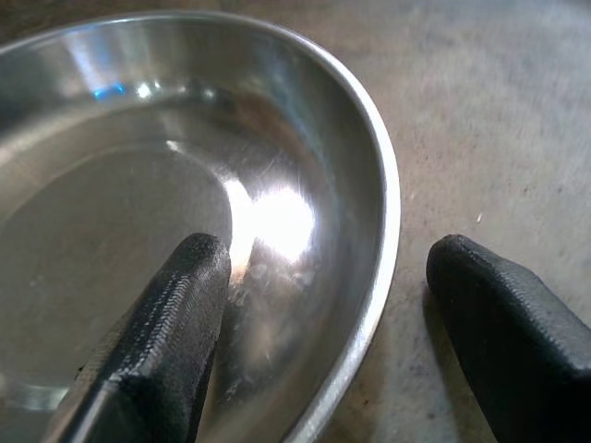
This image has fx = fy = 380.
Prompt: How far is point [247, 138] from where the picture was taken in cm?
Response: 15

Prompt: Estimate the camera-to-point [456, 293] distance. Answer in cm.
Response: 8

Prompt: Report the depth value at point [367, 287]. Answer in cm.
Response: 8

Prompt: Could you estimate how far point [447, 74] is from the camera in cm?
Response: 16

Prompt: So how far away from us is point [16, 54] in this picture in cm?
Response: 15

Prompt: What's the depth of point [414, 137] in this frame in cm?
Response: 14

